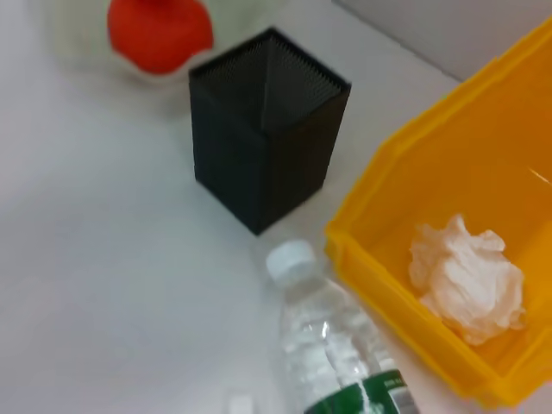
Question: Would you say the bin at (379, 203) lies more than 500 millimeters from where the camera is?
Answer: No

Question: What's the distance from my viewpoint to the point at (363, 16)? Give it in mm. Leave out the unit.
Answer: 526

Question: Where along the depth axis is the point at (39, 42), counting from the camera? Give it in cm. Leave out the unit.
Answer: 47.0

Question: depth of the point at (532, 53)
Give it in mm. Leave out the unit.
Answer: 342

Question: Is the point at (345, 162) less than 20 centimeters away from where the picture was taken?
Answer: No

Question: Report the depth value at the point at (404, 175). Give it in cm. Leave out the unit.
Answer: 31.6

